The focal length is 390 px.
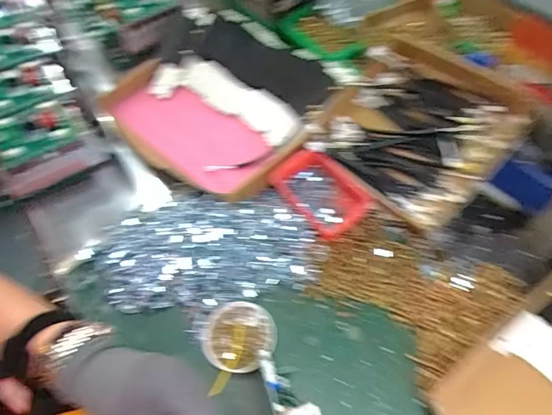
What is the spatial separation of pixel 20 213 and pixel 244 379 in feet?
1.811

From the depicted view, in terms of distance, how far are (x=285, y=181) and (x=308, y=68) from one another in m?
0.323

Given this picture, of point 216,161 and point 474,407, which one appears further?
point 216,161

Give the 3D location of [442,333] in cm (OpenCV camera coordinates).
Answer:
(24.0, 18.2, 57.6)

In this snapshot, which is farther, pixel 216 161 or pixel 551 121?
pixel 216 161

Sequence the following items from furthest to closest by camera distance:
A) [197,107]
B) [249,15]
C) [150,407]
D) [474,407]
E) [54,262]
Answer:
1. [249,15]
2. [197,107]
3. [54,262]
4. [474,407]
5. [150,407]

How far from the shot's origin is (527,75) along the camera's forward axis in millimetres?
694

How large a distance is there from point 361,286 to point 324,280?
0.059m

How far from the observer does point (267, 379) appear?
0.462m

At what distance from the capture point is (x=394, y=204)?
663 millimetres

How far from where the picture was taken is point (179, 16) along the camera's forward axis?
1004mm

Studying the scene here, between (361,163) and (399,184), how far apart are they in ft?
0.260

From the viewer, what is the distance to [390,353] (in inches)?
22.80

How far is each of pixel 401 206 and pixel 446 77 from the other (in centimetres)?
26.0

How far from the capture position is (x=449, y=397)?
53.3 centimetres

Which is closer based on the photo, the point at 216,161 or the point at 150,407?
the point at 150,407

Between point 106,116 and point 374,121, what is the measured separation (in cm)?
57.3

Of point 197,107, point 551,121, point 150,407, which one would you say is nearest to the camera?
point 150,407

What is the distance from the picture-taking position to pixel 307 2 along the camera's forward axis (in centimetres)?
97.4

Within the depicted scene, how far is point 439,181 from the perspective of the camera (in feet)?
2.187

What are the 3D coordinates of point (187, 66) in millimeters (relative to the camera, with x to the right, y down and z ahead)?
(-215, -345, 958)

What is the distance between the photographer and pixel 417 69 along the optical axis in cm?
75.3

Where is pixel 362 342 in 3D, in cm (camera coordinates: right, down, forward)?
(12.9, 20.0, 59.1)
